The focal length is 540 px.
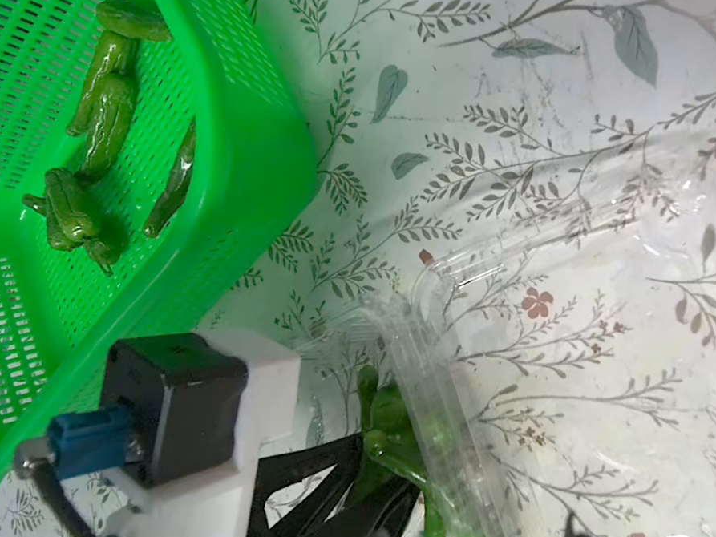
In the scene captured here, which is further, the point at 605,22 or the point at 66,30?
the point at 66,30

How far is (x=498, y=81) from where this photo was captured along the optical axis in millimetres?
253

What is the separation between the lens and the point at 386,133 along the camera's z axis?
0.977ft

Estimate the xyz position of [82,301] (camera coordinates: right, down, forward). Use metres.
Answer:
(-0.206, 0.023, 0.486)

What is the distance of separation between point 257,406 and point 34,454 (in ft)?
0.192

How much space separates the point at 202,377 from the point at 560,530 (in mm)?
170

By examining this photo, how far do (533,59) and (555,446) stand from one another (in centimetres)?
16.9

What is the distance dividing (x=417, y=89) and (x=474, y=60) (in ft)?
0.116

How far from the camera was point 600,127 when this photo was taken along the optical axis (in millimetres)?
220

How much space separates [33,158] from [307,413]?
0.331 m

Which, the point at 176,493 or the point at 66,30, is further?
the point at 66,30

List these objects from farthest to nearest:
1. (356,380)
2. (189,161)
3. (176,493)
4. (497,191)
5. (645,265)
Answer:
(189,161), (356,380), (497,191), (645,265), (176,493)

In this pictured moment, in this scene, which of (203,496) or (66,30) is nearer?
(203,496)

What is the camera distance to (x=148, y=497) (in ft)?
0.603

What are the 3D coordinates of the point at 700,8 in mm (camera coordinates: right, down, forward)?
(138, -99, 192)

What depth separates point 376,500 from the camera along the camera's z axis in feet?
0.823

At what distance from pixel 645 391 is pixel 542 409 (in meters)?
0.049

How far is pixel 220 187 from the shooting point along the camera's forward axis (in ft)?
0.808

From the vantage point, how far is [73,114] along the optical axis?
48.9 cm

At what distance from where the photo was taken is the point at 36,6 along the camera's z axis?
0.421 metres

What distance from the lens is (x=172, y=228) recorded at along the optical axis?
257mm

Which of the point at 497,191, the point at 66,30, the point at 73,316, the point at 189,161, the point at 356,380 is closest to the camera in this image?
the point at 497,191

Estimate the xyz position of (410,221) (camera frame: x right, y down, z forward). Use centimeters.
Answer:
(3.0, -2.4, 28.8)
